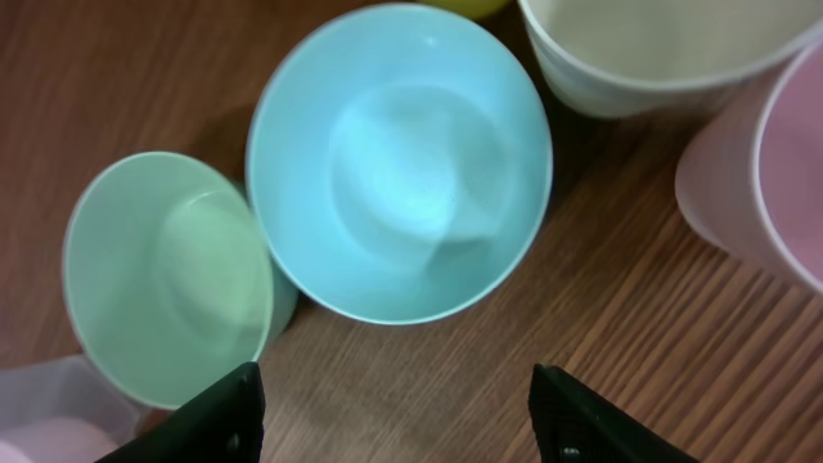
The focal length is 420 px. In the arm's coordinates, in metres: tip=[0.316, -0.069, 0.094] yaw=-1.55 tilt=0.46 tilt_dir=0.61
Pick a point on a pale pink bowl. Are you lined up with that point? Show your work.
Pale pink bowl: at (772, 167)
Where the gripper would land: (451, 317)
Gap right in the image ≈ 0.118 m
Gap up in the image ≈ 0.058 m
Image right, in the arm's axes = (cos(yaw), sin(yaw)) = (cos(-1.55), sin(-1.55)) = (0.021, -1.000)
Image up, in the arm's axes = (-sin(yaw), cos(yaw)) = (1.000, 0.021)
Move = gap right × image right + gap up × image up = 0.118 × (0.021, -1.000) + 0.058 × (1.000, 0.021) = (0.060, -0.117) m
New position = tip + move = (0.316, -0.069) + (0.060, -0.117) = (0.376, -0.186) m
Length of the move = √(0.060² + (-0.117)²) = 0.131 m
Lined up (within 0.02 m)? 0.131 ≥ 0.02, so no
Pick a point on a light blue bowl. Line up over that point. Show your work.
Light blue bowl: at (400, 162)
Where the gripper would land: (451, 317)
Gap right in the image ≈ -0.034 m
Gap up in the image ≈ 0.062 m
Image right, in the arm's axes = (cos(yaw), sin(yaw)) = (cos(-1.55), sin(-1.55)) = (0.021, -1.000)
Image up, in the arm's axes = (-sin(yaw), cos(yaw)) = (1.000, 0.021)
Move = gap right × image right + gap up × image up = -0.034 × (0.021, -1.000) + 0.062 × (1.000, 0.021) = (0.061, 0.035) m
New position = tip + move = (0.316, -0.069) + (0.061, 0.035) = (0.377, -0.034) m
Length of the move = √(0.061² + 0.035²) = 0.070 m
Lined up to begin with (within 0.02 m)? 0.070 ≥ 0.02, so no
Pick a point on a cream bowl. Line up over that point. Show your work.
Cream bowl: at (656, 52)
Where the gripper would land: (451, 317)
Gap right in the image ≈ 0.076 m
Gap up in the image ≈ 0.105 m
Image right, in the arm's axes = (cos(yaw), sin(yaw)) = (cos(-1.55), sin(-1.55)) = (0.021, -1.000)
Image up, in the arm's axes = (-sin(yaw), cos(yaw)) = (1.000, 0.021)
Move = gap right × image right + gap up × image up = 0.076 × (0.021, -1.000) + 0.105 × (1.000, 0.021) = (0.107, -0.074) m
New position = tip + move = (0.316, -0.069) + (0.107, -0.074) = (0.423, -0.143) m
Length of the move = √(0.107² + (-0.074)²) = 0.130 m
Lined up to begin with (within 0.02 m)? 0.130 ≥ 0.02, so no
